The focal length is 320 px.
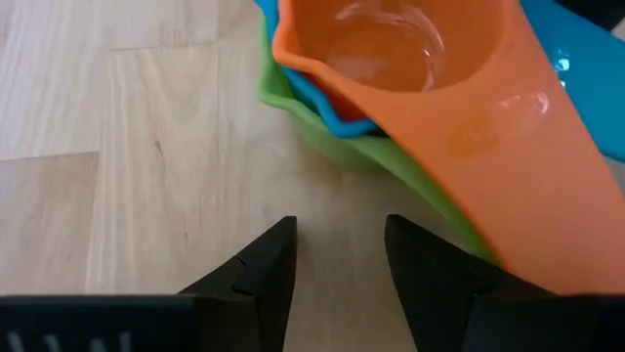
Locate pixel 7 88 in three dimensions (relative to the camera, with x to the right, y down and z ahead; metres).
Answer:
(-0.128, -0.038, 0.131)

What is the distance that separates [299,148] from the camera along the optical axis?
120 millimetres

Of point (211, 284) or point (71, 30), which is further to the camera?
point (71, 30)

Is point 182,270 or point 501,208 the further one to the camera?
point 182,270

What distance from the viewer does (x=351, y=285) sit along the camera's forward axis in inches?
4.14

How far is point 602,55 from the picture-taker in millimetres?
78

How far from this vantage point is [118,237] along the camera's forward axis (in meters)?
0.112

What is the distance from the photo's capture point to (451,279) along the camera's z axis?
6.6 centimetres

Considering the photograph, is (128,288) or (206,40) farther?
(206,40)

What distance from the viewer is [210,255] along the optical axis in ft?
0.358

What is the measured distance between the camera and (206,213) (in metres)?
0.113

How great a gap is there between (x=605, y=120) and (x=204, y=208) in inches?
4.71

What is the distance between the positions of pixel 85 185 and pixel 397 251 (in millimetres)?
115

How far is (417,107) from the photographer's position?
0.225ft

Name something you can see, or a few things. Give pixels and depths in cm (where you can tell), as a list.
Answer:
- green cup (361, 152)
- light blue cup (327, 111): 7.3 cm
- orange cup (410, 59): 9.8 cm

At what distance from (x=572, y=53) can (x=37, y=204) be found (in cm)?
17.6

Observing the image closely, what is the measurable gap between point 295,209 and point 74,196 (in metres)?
0.083

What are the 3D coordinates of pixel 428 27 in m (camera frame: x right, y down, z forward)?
(0.034, -0.045, 0.093)
